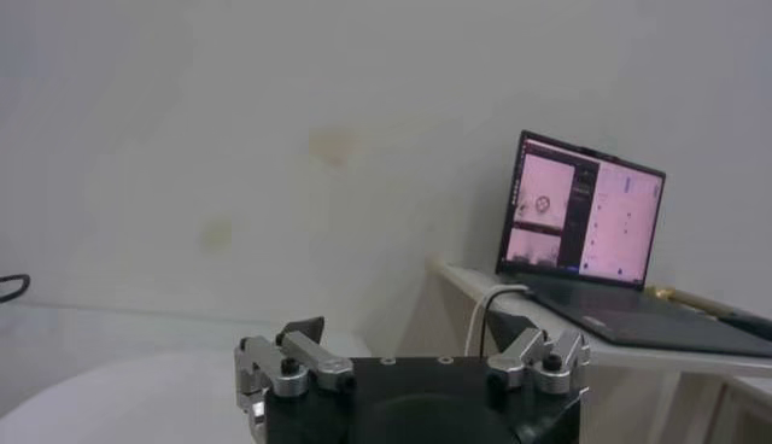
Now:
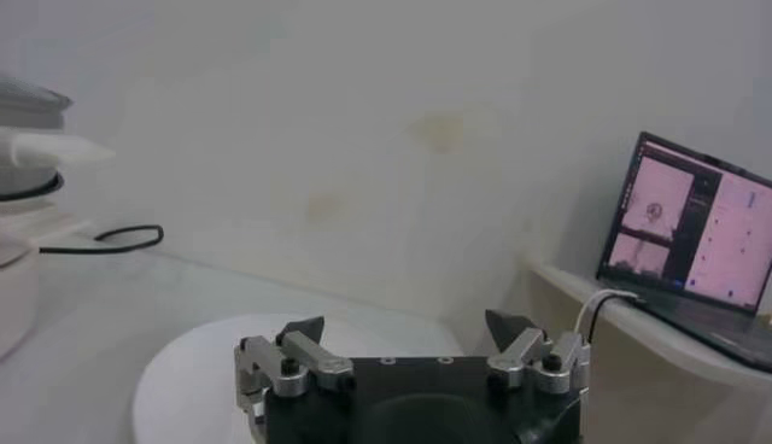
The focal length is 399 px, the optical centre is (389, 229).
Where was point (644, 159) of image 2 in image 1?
[527, 156]
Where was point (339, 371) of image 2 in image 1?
on the gripper
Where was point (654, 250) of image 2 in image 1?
[547, 240]
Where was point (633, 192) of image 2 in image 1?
[521, 188]
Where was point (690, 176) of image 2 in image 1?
[571, 168]
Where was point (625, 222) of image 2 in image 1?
[517, 217]
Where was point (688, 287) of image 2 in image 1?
[581, 271]
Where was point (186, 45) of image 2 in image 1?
[38, 76]
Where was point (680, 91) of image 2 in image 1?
[558, 88]
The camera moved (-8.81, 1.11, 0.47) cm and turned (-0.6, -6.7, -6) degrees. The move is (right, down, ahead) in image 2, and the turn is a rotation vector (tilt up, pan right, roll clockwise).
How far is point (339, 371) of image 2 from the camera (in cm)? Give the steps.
In image 1: it moves with the camera, so can't triangulate
Depth by eye ≈ 14.4 cm
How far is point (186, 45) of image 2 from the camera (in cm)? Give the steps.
In image 1: (38, 76)
Lens distortion: small
With the camera's turn undone = (38, 76) rotated by (0.6, 6.7, 6) degrees = (128, 54)
Shift in x = 128 − 186 = -58 px
Pixels from centre = 128 − 389 = -261 px
Depth = (focal length × move right − pixels from centre × move ahead) / shift = (399 × (-8.81) − (-261) × 0.47) / (-58) = (-3515.19 − (-122.67)) / (-58) = -3392.52 / (-58) = 58.5 cm
